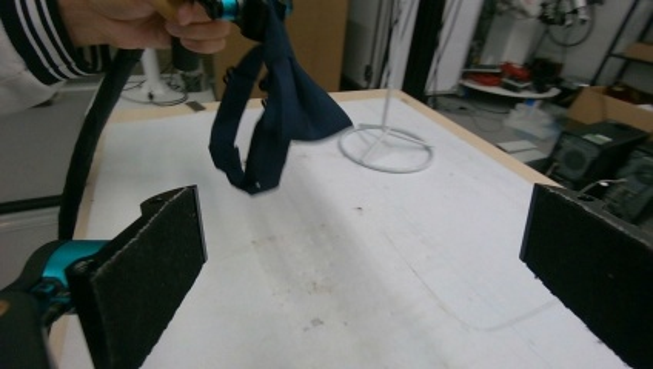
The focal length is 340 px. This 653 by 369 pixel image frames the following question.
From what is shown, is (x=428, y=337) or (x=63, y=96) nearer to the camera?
(x=428, y=337)

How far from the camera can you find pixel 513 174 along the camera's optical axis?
1.494 feet

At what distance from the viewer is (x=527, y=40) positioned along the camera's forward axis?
2.779 metres

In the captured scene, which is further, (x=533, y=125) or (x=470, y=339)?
(x=533, y=125)

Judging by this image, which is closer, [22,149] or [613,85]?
[22,149]

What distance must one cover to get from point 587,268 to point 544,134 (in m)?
2.685

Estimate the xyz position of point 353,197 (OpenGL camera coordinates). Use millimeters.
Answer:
(30, -16, -384)

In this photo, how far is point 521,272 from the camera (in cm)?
30.6

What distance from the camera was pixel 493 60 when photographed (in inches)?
112.52

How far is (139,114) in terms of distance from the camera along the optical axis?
52.7cm

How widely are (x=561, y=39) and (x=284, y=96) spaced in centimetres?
366.3

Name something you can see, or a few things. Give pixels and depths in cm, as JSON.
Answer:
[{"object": "dangling cloth", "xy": [285, 108], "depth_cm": 17.5}]

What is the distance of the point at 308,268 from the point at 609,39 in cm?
350.6

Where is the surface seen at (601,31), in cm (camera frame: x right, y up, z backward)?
(222.0, 123.3, -269.0)

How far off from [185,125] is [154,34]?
0.799ft

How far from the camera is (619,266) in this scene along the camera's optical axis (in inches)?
2.60

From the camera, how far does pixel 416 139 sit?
1.719ft

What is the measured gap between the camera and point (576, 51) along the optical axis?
9.369ft
